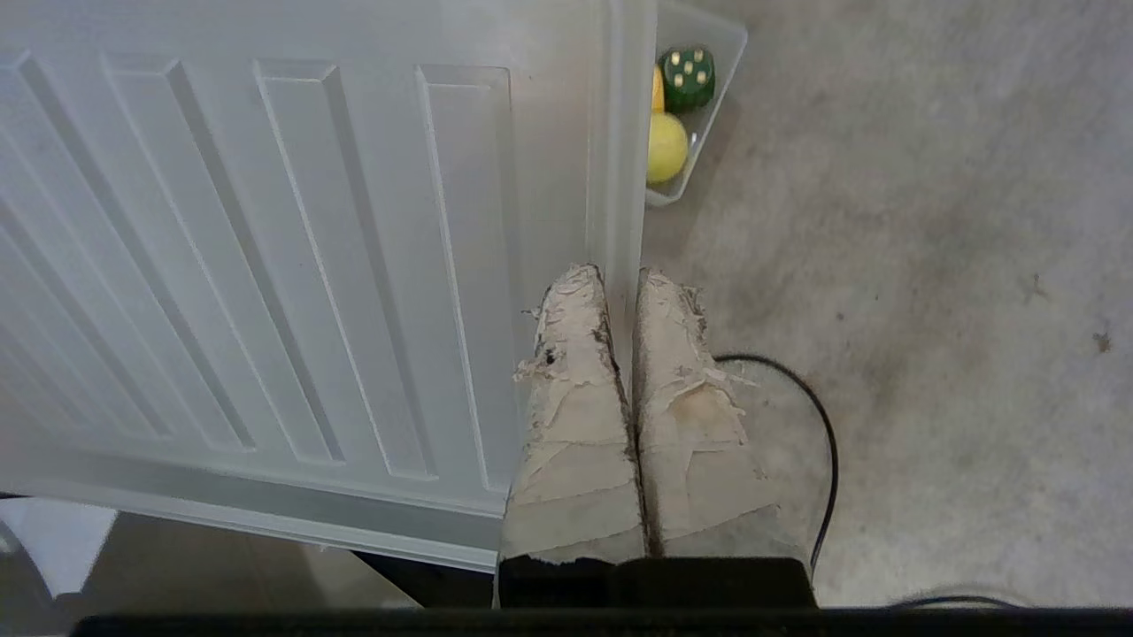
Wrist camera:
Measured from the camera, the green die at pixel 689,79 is 535mm away.
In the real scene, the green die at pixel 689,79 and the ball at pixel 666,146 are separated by 70mm, point to point.
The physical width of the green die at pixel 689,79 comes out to 48mm.
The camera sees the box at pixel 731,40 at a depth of 517mm.
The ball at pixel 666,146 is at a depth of 530mm.
